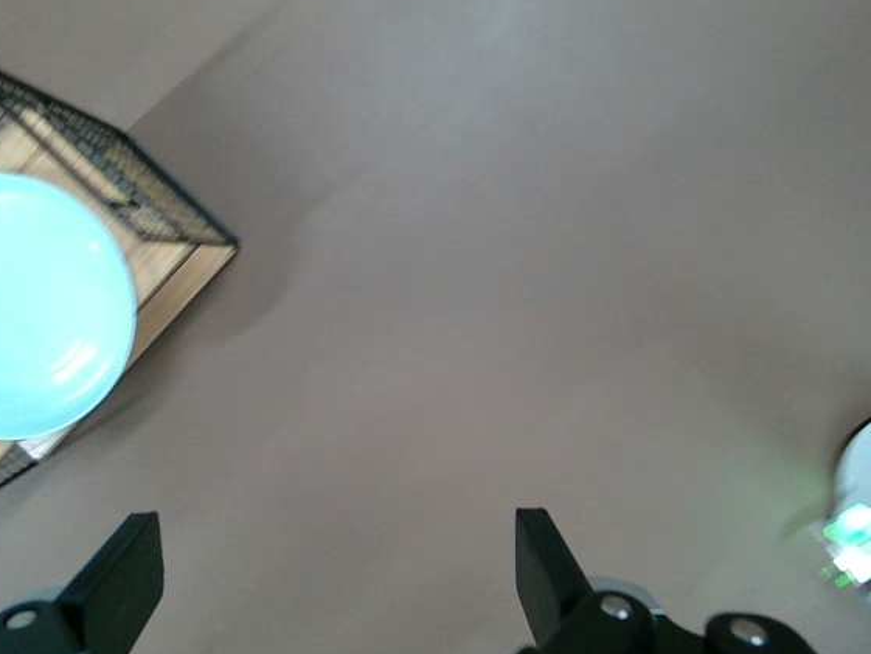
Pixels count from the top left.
Query: whats the distance to the plate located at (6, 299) from the gripper fingers
Answer in centimeters.
Result: 37
